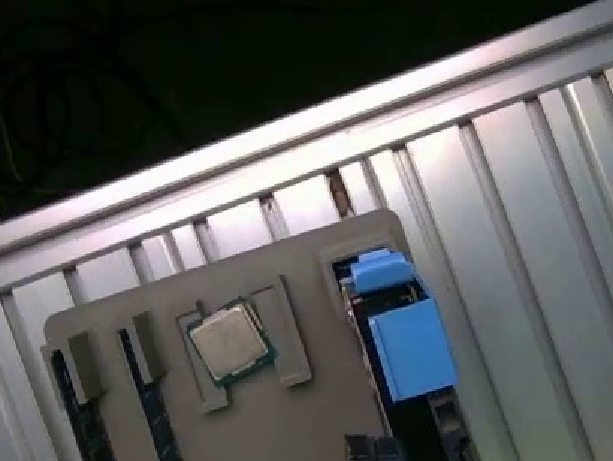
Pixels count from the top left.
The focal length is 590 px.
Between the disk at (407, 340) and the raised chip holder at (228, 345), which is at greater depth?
The raised chip holder
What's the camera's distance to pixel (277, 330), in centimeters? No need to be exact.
About 32 cm
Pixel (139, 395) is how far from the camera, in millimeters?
About 305 mm
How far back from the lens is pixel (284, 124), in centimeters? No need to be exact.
About 33 cm
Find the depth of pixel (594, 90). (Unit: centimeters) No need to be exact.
About 32 cm
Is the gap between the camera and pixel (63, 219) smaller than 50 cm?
Yes
